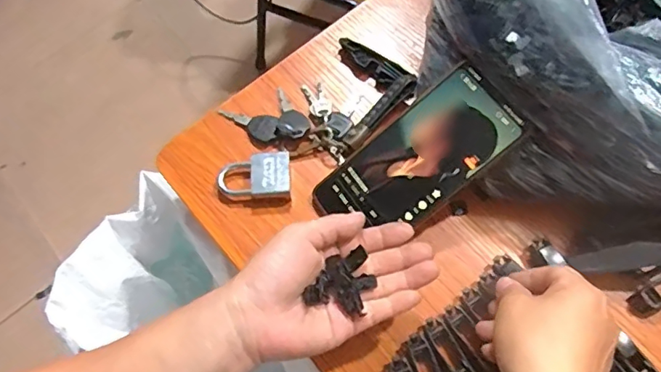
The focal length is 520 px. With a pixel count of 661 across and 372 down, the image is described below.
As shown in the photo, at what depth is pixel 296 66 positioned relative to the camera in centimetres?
48.6

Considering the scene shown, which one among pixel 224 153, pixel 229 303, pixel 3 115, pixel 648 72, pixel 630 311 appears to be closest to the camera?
pixel 229 303

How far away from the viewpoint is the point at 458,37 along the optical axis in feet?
1.329

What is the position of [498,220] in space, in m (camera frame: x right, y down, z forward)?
(0.139, 0.029, 0.426)

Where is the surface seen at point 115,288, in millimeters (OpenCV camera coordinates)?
(-207, 99, 497)

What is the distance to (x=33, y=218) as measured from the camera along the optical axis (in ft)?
3.944

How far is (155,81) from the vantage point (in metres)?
1.245

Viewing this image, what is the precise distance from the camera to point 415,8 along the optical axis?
51.7cm

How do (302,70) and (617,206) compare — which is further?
(302,70)

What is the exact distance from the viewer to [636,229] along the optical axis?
1.301 ft

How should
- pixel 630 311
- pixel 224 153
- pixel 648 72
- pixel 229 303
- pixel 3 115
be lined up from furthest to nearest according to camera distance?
pixel 3 115 → pixel 224 153 → pixel 630 311 → pixel 648 72 → pixel 229 303

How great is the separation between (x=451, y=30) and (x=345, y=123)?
117 millimetres

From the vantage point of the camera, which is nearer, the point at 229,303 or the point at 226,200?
the point at 229,303

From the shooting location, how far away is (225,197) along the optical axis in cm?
43.8

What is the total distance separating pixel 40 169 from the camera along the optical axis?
3.910 ft

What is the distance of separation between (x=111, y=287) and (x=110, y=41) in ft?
3.132

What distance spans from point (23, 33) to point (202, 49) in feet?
1.631

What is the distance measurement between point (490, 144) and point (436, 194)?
5.4 centimetres

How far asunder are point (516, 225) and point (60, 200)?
1.113 m

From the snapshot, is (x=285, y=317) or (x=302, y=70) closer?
(x=285, y=317)

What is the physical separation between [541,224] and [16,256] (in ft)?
3.916

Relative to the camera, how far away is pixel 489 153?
0.383 meters

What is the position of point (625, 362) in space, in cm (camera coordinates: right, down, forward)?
(20.6, 12.3, 36.1)
